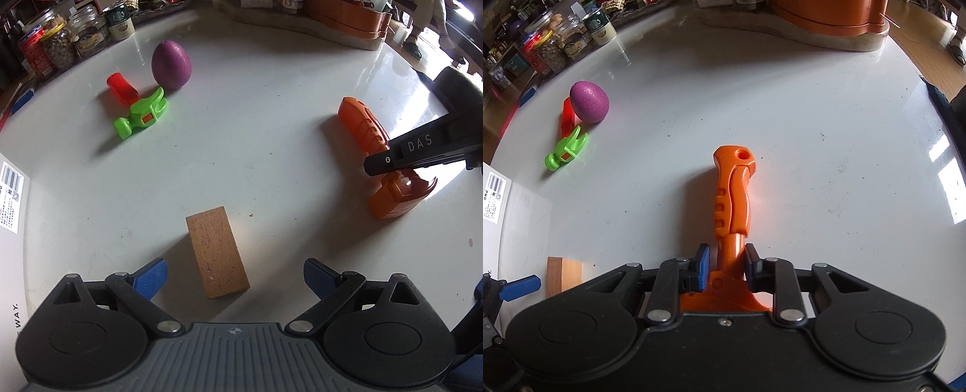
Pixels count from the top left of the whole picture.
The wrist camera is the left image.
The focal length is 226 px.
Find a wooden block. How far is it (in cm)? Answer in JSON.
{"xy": [216, 250], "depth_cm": 14.6}
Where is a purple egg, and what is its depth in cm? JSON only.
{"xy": [171, 65], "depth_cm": 21.0}
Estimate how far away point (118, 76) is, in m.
0.253
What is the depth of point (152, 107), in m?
0.216
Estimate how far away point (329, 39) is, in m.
0.302
